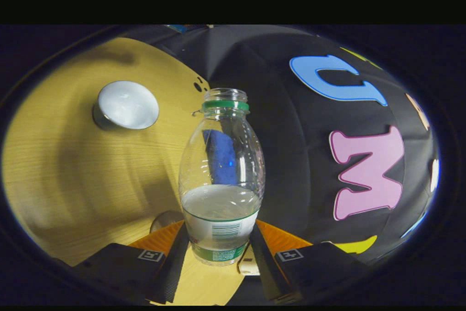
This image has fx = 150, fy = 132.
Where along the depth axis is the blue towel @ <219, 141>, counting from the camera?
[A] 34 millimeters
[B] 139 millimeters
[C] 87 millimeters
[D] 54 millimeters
C
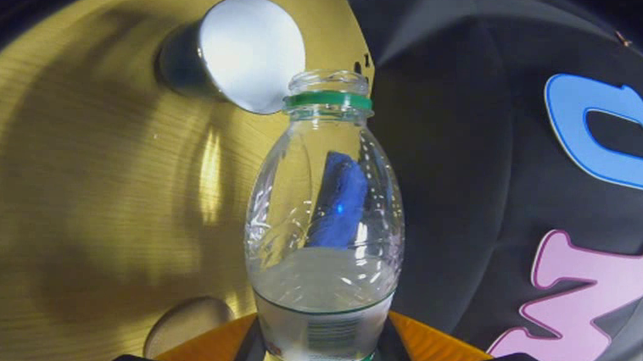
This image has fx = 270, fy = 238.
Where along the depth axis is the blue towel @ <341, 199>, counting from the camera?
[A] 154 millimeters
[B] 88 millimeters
B
